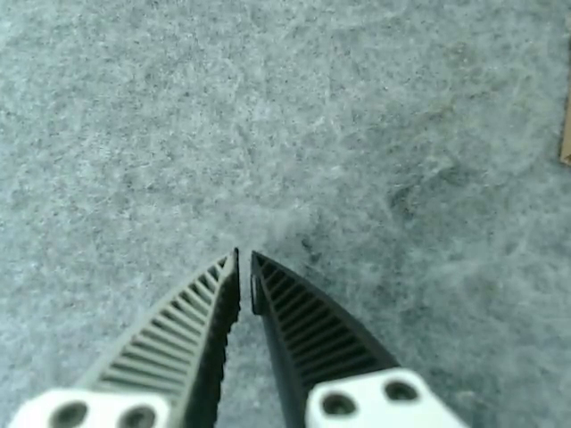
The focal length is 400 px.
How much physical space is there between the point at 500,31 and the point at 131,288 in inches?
7.24

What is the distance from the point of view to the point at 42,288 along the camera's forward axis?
0.484ft

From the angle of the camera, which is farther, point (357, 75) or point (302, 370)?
point (357, 75)

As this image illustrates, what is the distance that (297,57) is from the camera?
170 millimetres

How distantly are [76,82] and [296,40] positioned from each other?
94 millimetres

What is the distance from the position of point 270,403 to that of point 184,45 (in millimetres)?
146

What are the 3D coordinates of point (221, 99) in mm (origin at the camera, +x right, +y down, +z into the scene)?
(-26, -49, 165)

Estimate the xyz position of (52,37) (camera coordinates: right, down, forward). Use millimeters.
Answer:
(-100, -78, 173)

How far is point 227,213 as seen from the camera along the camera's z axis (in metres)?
0.15

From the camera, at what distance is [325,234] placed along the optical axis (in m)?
0.15

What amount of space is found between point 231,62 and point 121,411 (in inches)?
5.51

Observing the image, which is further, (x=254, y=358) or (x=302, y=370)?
(x=254, y=358)

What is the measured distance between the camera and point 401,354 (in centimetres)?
14.0

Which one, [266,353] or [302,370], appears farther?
[266,353]

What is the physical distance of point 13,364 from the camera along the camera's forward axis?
0.14 meters

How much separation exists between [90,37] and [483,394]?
20.7cm

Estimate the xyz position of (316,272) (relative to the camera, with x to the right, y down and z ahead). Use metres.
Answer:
(0.011, 0.020, 0.148)

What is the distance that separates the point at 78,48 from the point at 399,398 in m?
0.18

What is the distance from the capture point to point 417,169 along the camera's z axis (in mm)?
158

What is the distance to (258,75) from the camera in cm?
16.8

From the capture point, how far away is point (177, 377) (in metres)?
0.09
